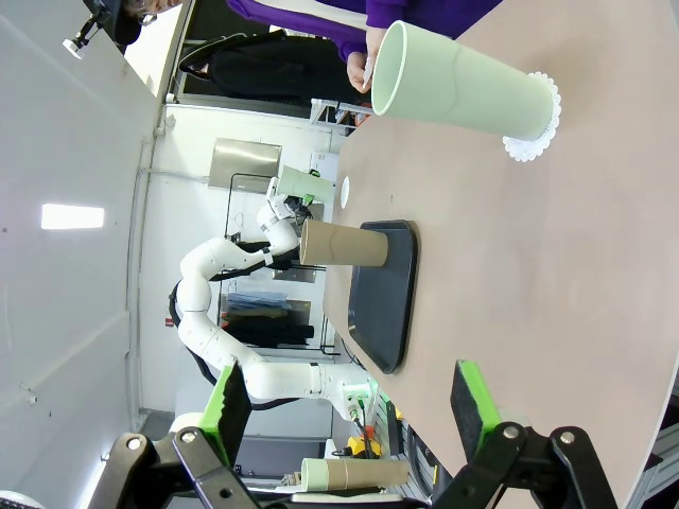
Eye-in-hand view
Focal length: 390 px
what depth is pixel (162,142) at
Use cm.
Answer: ~420.1 centimetres
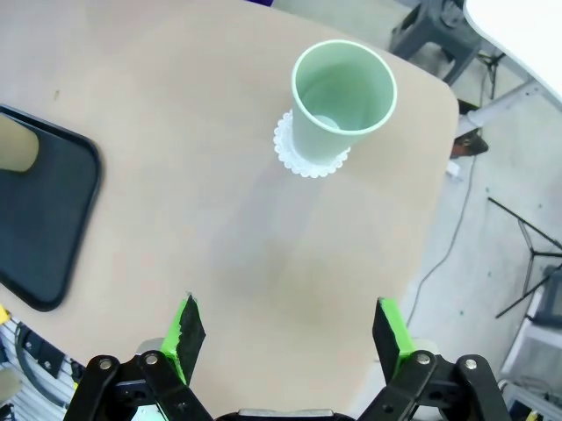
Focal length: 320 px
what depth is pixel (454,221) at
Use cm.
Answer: ~128.3 centimetres
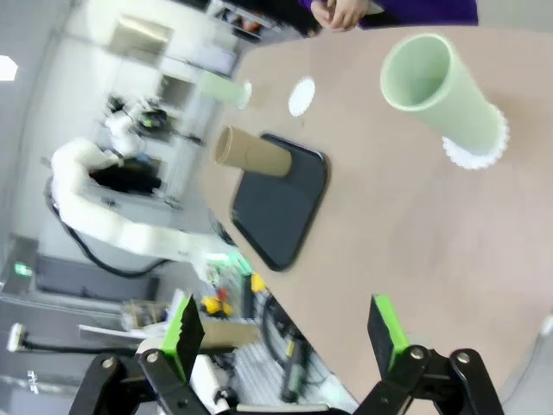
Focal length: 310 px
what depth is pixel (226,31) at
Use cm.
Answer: ~397.6 centimetres
